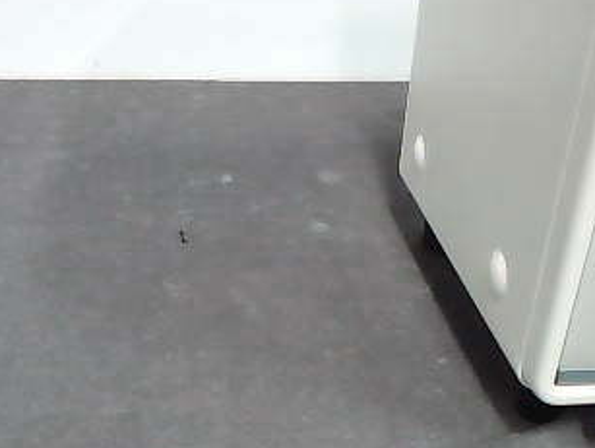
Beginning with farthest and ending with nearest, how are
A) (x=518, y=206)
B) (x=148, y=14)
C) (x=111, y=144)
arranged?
(x=148, y=14), (x=111, y=144), (x=518, y=206)

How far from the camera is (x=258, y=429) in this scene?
1.088 ft

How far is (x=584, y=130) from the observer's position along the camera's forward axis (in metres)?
0.277

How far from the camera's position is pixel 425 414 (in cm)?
34.6

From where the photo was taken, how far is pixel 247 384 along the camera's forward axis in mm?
358

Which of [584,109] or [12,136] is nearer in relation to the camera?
[584,109]

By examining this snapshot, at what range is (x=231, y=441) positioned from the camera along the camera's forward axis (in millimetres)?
325

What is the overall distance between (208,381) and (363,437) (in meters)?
0.070

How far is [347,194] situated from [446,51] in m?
0.152

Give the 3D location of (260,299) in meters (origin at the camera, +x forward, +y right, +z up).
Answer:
(0.420, -0.018, -0.036)

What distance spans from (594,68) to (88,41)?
488 millimetres

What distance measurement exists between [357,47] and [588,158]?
452 mm

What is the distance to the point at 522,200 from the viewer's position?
320 mm

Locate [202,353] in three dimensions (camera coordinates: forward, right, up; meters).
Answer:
(0.375, -0.041, -0.056)

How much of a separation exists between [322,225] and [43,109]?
0.263 metres

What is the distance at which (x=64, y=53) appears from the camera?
684mm

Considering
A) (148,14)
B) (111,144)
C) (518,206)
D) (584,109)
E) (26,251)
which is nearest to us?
(584,109)

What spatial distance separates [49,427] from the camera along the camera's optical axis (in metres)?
0.327

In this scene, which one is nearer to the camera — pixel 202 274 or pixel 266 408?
pixel 266 408

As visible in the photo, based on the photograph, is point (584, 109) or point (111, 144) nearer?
point (584, 109)

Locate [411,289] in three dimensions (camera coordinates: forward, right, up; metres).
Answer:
(0.435, 0.057, -0.033)

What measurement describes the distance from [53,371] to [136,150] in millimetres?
250

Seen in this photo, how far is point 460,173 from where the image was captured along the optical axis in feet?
1.262
